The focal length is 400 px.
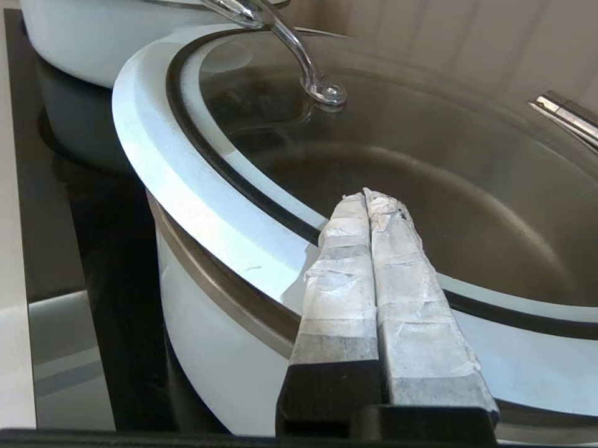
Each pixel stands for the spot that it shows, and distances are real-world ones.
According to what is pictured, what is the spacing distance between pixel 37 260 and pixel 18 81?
287 mm

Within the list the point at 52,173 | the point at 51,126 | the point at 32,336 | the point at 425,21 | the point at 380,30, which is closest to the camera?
the point at 32,336

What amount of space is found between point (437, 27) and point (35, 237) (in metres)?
0.454

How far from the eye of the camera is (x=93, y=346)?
0.242 m

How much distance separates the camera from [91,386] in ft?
0.736

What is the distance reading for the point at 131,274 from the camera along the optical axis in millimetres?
287

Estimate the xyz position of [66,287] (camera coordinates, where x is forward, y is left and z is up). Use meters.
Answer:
(0.269, 0.147, -0.041)

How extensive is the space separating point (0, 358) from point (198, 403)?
10.8 centimetres

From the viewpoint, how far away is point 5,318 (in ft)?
0.810

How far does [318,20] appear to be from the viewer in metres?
0.676

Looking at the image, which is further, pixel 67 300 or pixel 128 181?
pixel 128 181

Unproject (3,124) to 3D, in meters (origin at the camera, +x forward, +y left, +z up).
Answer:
(0.397, 0.273, 0.092)

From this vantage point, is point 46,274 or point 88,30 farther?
point 88,30

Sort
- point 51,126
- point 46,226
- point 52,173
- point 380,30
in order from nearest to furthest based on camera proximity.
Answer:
1. point 46,226
2. point 52,173
3. point 51,126
4. point 380,30

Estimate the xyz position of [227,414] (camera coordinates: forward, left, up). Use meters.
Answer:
(0.196, 0.034, -0.092)

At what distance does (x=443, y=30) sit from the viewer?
455mm

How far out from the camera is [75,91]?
1.554 feet

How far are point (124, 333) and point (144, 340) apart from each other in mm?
13

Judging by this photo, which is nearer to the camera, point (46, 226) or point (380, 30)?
point (46, 226)

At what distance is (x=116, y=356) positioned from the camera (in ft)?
0.786

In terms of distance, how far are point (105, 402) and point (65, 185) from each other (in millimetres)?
198

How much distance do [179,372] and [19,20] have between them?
60.7cm

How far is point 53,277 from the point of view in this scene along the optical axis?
27.4cm
